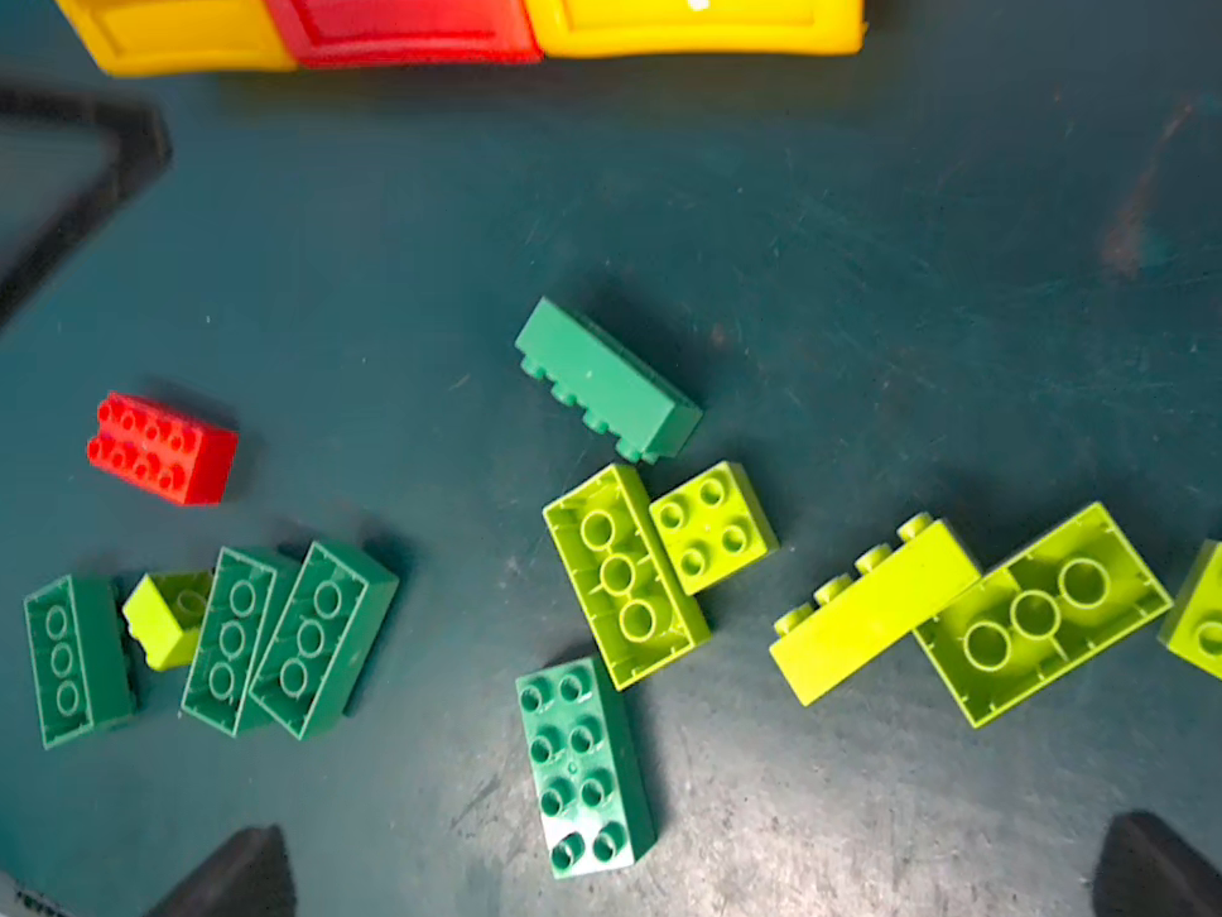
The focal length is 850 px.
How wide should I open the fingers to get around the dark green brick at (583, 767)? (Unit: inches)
~1.5 in
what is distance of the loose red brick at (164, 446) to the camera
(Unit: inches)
~14.8 in
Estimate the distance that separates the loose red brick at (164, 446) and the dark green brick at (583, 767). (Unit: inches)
~9.1 in
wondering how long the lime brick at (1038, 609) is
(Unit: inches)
~2.6 in
